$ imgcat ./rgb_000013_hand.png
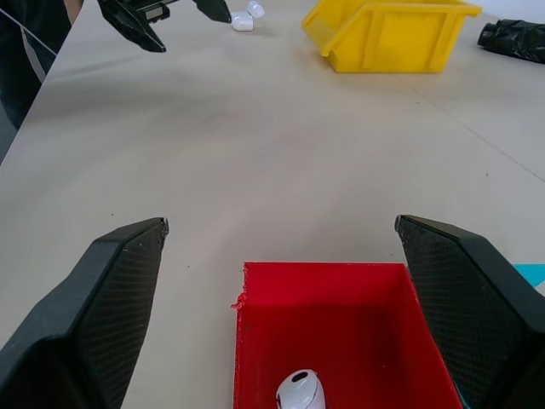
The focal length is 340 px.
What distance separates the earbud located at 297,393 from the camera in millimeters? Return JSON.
{"result_mm": 128}
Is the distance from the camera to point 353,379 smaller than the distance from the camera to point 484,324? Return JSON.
{"result": false}
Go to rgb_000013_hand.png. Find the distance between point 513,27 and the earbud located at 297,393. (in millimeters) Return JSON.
{"result_mm": 613}
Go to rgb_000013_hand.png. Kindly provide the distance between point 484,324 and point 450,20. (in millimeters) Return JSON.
{"result_mm": 431}
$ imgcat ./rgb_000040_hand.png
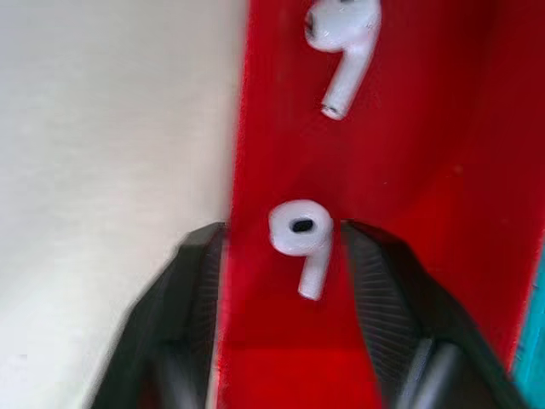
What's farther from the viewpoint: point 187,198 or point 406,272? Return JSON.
{"result": "point 187,198"}
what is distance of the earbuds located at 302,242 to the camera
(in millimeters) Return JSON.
{"result_mm": 96}
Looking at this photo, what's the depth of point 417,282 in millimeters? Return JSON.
{"result_mm": 66}
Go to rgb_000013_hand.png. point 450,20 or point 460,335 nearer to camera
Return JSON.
{"result": "point 460,335"}
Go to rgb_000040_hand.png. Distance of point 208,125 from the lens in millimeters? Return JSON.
{"result_mm": 103}
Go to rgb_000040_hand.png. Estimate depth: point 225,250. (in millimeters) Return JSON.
{"result_mm": 100}
